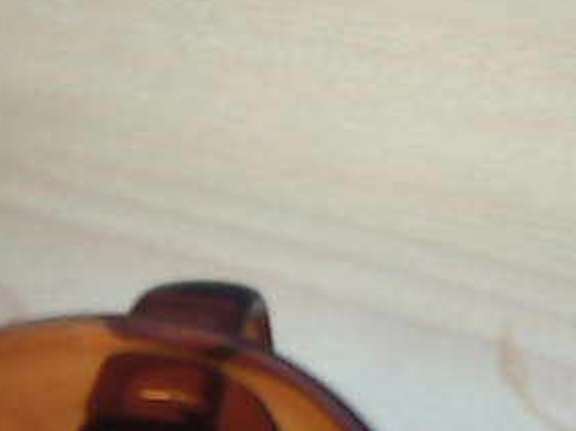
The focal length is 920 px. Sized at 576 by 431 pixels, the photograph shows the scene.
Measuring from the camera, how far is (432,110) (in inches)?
7.36

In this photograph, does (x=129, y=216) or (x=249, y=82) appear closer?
(x=129, y=216)

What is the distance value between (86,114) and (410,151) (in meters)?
0.07

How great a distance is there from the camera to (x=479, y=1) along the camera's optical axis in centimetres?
21.1

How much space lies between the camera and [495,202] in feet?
0.55

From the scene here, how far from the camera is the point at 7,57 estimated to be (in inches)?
8.28

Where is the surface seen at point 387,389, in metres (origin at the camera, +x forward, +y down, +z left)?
(0.145, 0.027, -0.016)

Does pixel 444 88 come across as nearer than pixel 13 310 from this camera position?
No

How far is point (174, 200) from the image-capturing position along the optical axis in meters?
0.18

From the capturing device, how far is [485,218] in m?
0.17

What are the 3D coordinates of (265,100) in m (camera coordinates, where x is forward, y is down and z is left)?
(0.193, -0.024, 0.005)

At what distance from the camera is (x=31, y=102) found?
199 mm

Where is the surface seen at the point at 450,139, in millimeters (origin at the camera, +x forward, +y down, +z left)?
(181, -15, -32)

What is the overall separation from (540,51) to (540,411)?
0.291 feet

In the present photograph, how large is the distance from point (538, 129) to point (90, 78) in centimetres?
9.6

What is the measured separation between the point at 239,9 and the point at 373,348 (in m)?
0.10

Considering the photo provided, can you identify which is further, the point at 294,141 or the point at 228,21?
the point at 228,21

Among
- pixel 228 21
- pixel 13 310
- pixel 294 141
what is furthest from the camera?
pixel 228 21

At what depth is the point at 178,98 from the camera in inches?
7.73

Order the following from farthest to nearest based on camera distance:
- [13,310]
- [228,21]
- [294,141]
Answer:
1. [228,21]
2. [294,141]
3. [13,310]

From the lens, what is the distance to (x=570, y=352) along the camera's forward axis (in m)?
0.14

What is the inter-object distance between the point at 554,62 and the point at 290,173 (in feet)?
0.21

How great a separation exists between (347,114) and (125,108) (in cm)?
4.6
